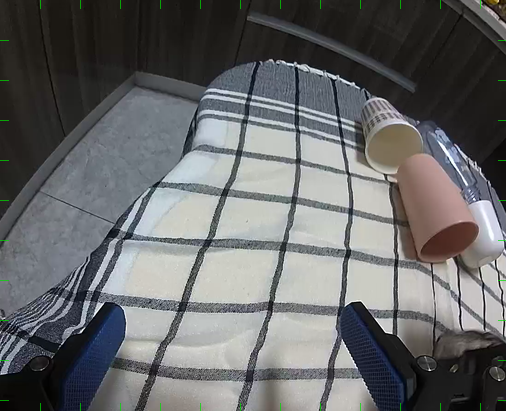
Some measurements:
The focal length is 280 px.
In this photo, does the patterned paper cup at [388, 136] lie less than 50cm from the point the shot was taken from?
yes
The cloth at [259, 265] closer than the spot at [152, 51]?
yes
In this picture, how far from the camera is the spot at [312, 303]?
approx. 20.4cm
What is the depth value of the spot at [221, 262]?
approx. 20.4cm
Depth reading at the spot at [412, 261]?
approx. 26.0cm
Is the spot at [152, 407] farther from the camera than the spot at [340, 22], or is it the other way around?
the spot at [340, 22]
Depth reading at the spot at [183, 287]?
approx. 18.6cm
